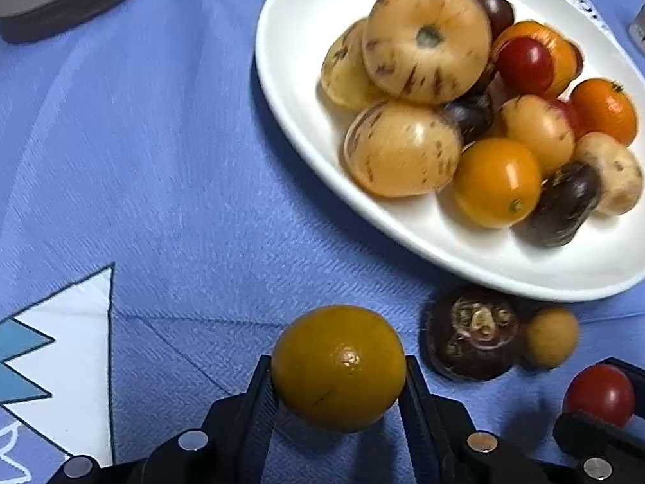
- What's the grasp width for the yellow-orange tomato at [340, 367]?
- roughly 3.5 centimeters
- At what distance from the camera does the yellow-orange tomato at [340, 367] appear?
- roughly 9.5 centimeters
